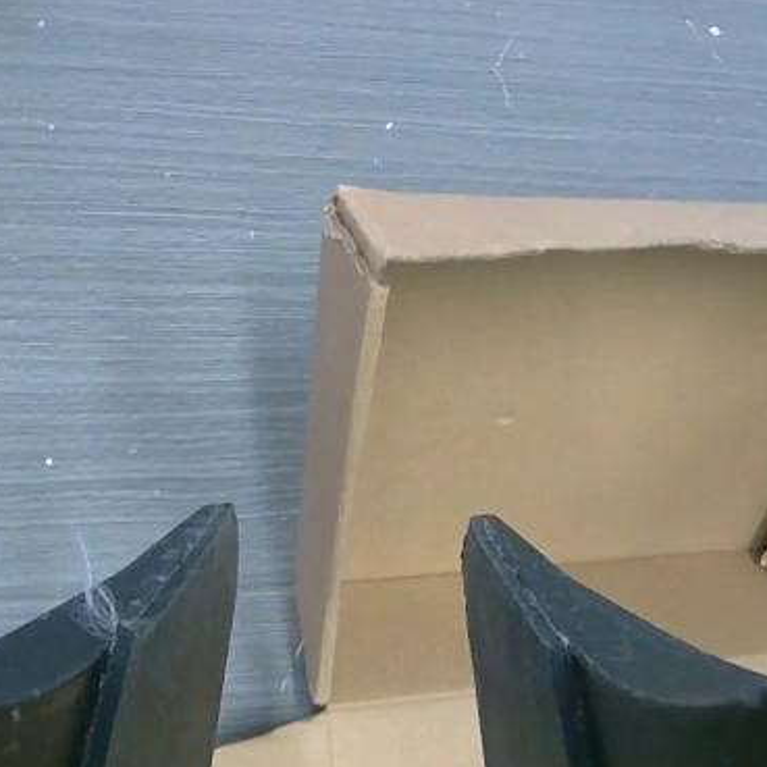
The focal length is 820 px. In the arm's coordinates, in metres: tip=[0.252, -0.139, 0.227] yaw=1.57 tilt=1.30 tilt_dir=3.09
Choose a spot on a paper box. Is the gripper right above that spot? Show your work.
Paper box: pixel (678, 391)
Where the gripper would land: (246, 664)
Offset right in the picture ≈ 0.158 m
Offset up in the picture ≈ 0.099 m
Picture right, in the arm's axes = (cos(yaw), sin(yaw)) = (cos(1.57), sin(1.57)) = (0.001, 1.000)
Picture up, in the arm's axes = (-sin(yaw), cos(yaw)) = (-1.000, 0.001)
Move = offset right × picture right + offset up × picture up = 0.158 × (0.001, 1.000) + 0.099 × (-1.000, 0.001) = (-0.099, 0.158) m
Goal = tip + move = (0.252, -0.139) + (-0.099, 0.158) = (0.153, 0.019) m
Distance to move = √((-0.099)² + 0.158²) = 0.186 m
Lined up (within 0.02 m)? 0.186 ≥ 0.02, so no
